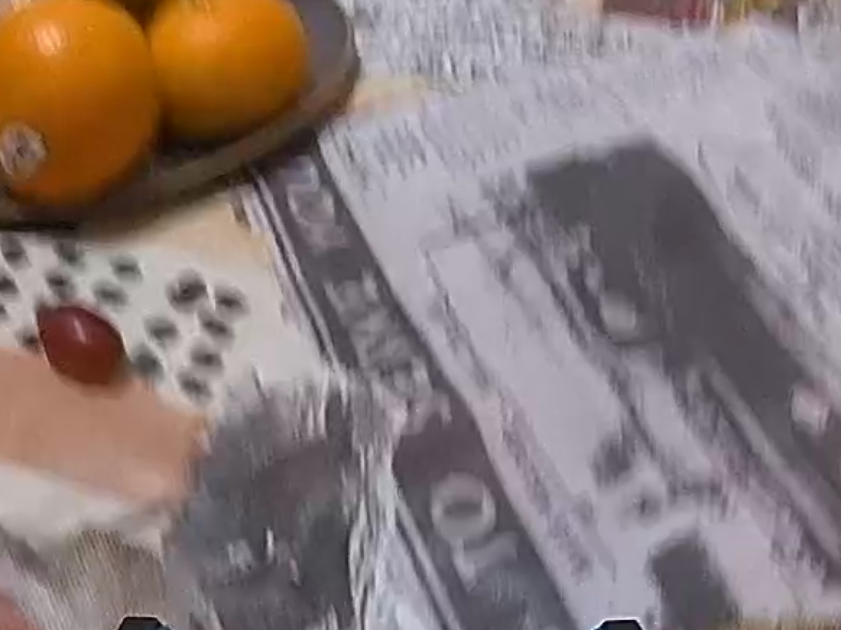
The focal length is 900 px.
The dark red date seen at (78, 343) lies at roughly 0.231 meters from the camera.
